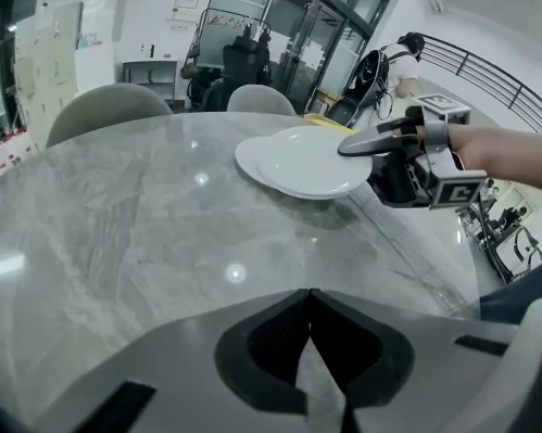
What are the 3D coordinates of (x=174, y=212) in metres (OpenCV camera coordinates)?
(-0.093, -0.004, 0.153)

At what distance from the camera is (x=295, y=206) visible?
7.71 inches

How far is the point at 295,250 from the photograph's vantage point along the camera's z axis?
0.15m

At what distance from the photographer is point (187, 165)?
0.20m

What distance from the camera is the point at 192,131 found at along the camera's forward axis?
263 mm

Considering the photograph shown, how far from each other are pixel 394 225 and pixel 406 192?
81mm

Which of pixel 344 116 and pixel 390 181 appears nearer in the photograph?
pixel 390 181

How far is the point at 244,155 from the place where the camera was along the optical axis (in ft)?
0.75

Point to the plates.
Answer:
(309, 163)

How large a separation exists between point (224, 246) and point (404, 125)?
25.1 cm

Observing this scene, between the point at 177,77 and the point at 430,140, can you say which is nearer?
the point at 430,140

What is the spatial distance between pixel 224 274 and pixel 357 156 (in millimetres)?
208

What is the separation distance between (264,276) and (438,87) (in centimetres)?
529.2

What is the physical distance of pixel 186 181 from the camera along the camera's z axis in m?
0.18

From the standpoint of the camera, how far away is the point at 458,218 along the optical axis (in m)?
0.34

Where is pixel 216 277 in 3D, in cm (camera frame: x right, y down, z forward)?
(-4.2, 4.6, 12.3)

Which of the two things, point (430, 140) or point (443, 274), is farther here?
point (443, 274)

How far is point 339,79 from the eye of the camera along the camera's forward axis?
2.77 metres
